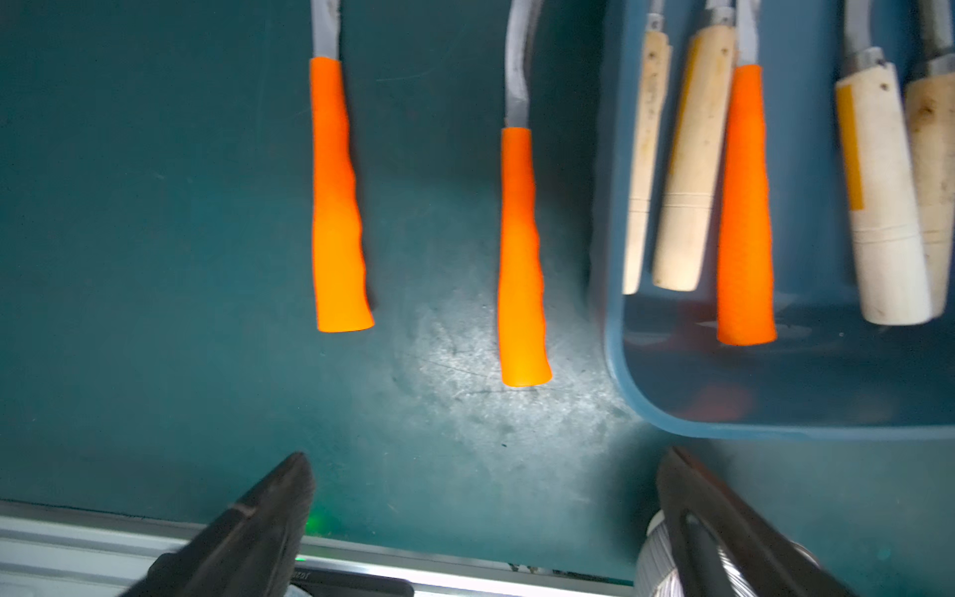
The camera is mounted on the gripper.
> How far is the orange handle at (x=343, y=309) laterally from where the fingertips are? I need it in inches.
Left 3.0 in
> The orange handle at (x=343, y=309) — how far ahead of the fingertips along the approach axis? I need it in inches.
Approximately 4.2 in
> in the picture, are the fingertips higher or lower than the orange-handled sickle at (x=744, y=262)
Lower
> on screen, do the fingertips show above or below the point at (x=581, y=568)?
Above
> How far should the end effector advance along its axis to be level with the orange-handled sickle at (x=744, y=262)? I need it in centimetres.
Approximately 11.3 cm
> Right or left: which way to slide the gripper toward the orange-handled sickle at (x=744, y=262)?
Right
